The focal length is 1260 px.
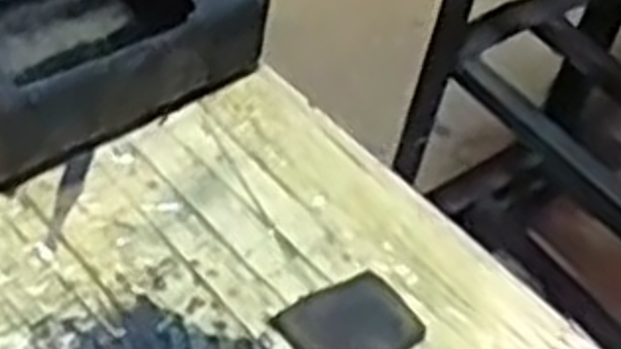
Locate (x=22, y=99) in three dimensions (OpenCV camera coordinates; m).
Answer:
(-0.136, -0.035, 0.585)

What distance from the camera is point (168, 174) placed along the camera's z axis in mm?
655

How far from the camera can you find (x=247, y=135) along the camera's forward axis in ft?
2.241

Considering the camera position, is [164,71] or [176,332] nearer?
[176,332]

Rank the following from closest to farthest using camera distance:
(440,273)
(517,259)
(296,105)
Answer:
(440,273) < (296,105) < (517,259)

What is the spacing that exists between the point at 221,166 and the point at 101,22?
0.391 feet

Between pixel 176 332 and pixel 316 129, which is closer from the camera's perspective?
pixel 176 332

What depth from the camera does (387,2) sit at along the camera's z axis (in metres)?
1.643

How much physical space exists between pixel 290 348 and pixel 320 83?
1.049 metres

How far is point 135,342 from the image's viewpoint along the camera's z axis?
562 mm

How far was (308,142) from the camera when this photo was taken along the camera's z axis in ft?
2.237

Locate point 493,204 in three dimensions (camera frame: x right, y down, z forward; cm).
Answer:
(17.2, 2.7, 121.4)

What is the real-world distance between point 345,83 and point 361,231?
0.963m

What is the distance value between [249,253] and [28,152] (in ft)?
0.393

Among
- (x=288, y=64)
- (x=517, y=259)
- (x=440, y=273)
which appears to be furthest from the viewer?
(x=288, y=64)

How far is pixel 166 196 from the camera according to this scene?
2.106 ft

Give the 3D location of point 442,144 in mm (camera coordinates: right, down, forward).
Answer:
(154, -35, 1506)

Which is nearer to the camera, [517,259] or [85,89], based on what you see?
[85,89]

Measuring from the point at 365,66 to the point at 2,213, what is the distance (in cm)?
101.4

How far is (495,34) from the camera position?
1055mm

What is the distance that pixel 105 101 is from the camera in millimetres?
634

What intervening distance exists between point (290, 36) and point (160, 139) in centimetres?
96.0

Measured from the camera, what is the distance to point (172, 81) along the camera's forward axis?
0.655 meters
